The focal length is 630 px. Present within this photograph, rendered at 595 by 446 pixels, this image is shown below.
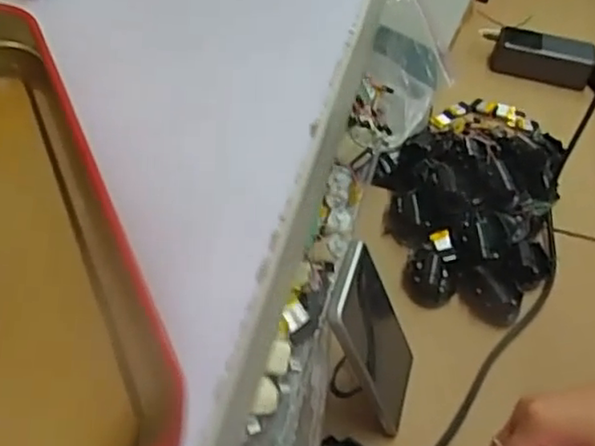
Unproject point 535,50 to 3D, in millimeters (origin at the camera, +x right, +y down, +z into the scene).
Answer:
(335, -249, 906)

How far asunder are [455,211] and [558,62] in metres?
0.364

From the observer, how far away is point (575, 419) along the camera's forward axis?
1.375 feet

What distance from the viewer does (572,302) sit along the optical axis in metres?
0.773

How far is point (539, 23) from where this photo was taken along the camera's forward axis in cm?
112.8

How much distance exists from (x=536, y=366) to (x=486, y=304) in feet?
0.563

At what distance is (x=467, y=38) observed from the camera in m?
0.944

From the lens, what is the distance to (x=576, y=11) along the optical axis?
3.756 feet

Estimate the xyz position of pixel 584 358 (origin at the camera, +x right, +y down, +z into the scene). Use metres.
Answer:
(0.319, 0.147, 0.764)

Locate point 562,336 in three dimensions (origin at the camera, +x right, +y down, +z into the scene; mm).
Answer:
(300, 124, 774)

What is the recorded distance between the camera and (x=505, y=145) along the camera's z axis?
2.431ft

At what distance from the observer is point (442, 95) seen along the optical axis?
2.896 ft

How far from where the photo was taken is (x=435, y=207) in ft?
2.257

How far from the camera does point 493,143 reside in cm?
74.0

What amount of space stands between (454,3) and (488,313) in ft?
1.575

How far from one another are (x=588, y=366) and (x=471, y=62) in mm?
437
